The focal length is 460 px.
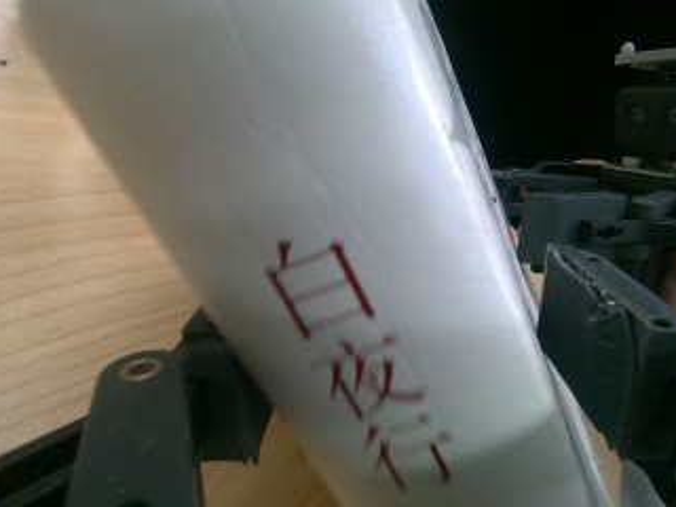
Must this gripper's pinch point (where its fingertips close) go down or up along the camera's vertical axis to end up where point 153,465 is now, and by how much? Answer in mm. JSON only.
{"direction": "down", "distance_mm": 17}

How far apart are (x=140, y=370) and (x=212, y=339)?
1.1 cm

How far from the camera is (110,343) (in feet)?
0.506

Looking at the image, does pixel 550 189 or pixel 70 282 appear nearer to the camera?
pixel 70 282

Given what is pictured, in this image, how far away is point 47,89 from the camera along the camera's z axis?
0.223 metres

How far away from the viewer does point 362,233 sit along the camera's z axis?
0.202 ft

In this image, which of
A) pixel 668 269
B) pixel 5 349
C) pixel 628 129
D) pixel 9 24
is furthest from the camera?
pixel 9 24

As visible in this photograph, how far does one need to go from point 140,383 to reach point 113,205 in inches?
5.85

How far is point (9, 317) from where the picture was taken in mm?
142

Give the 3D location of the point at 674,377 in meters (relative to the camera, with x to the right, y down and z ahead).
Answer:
(0.049, 0.018, 0.063)

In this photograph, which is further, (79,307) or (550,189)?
(550,189)

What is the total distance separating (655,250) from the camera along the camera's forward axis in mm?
176

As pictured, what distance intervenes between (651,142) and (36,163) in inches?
10.61

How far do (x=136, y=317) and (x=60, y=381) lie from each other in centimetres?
3.3

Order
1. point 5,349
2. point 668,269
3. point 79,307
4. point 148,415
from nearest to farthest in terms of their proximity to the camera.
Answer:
point 148,415 < point 5,349 < point 79,307 < point 668,269

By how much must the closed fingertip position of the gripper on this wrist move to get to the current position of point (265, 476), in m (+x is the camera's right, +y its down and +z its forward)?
(-0.041, 0.065, 0.038)

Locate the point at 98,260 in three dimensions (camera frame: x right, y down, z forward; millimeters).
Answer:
(-87, 3, 173)

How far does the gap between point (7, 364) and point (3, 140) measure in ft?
0.330

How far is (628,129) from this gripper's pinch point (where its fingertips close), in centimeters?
18.0

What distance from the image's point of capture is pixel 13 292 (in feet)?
0.486

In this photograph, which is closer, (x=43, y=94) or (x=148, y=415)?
(x=148, y=415)

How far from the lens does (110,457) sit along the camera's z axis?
0.184 feet

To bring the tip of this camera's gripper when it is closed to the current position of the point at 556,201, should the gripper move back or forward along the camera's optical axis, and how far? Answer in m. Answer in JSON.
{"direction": "forward", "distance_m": 0.038}

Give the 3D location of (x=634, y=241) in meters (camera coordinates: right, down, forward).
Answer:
(0.113, -0.004, 0.167)

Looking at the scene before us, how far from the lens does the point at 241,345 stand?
7.4cm

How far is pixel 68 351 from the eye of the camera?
0.145 m

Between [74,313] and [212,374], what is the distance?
10.3cm
